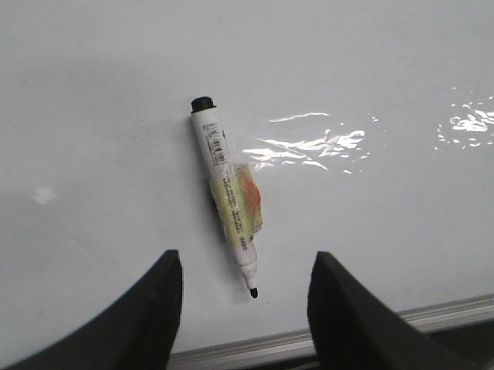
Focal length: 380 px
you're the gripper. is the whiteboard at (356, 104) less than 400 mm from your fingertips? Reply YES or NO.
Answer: YES.
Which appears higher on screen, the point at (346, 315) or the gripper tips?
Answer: The gripper tips.
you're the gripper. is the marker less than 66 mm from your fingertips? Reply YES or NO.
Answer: NO.
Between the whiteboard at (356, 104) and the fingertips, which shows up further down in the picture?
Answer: The fingertips.
